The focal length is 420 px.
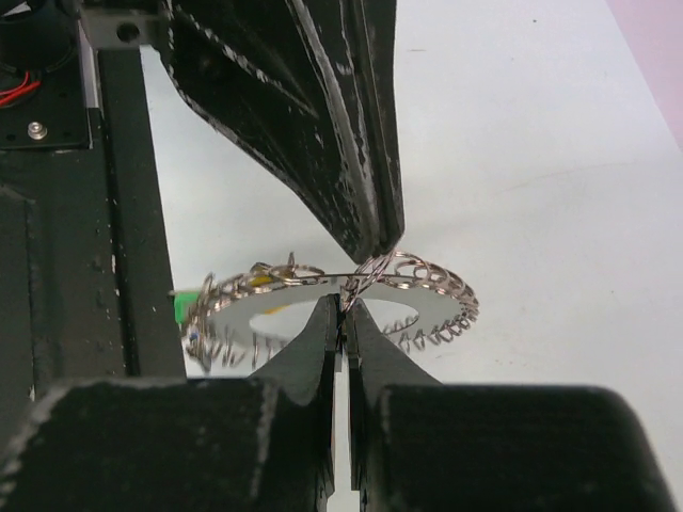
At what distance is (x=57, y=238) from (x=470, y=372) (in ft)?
1.241

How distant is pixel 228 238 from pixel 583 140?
1.547 ft

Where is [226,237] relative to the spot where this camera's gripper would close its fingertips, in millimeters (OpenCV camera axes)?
(-106, -36, 226)

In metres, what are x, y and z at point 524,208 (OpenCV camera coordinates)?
(0.206, -0.058, 0.480)

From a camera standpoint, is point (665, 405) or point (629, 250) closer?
point (665, 405)

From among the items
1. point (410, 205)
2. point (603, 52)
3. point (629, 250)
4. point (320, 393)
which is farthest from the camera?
point (603, 52)

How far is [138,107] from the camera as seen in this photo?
396mm

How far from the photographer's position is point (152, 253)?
35.8cm

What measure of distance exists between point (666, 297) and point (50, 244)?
25.45 inches

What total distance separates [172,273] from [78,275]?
0.229 feet

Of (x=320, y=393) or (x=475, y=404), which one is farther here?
(x=320, y=393)

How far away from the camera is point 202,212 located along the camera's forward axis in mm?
376

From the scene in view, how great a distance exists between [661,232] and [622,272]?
0.325 ft

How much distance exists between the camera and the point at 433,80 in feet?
1.655

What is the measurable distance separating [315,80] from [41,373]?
32.3 cm

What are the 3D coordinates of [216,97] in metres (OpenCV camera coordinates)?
(-0.037, -0.046, 0.119)

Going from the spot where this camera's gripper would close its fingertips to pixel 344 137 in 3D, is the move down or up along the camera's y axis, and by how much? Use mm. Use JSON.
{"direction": "up", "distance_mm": 45}

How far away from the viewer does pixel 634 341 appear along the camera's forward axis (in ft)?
1.520

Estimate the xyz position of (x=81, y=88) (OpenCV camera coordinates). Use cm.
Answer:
(-23.9, -15.4, 37.2)

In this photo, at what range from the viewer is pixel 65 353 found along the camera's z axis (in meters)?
0.309

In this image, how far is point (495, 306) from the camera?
428mm

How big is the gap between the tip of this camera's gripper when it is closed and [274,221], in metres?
0.256

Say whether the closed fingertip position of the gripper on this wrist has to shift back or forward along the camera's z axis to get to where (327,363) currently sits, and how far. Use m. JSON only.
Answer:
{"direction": "back", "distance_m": 0.062}

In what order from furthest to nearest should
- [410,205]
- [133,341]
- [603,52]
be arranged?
[603,52], [410,205], [133,341]

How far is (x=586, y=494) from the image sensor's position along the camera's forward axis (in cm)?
2.9

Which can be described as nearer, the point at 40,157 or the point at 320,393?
the point at 320,393

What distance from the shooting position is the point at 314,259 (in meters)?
0.391
